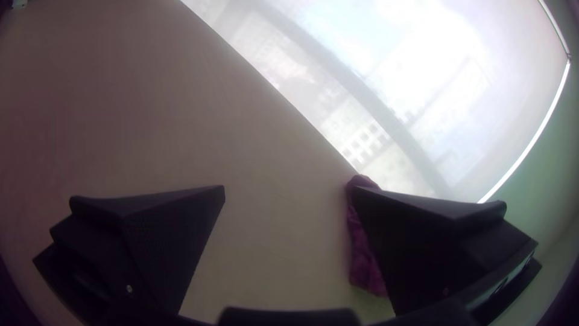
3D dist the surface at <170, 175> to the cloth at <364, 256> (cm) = 27.2
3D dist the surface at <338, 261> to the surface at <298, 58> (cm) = 65.5
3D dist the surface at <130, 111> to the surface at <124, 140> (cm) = 4.6
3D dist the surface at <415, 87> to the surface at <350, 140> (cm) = 29.4
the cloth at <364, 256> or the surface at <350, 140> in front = cloth at <364, 256>
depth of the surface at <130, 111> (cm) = 18.9
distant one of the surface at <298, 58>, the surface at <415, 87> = surface at <298, 58>
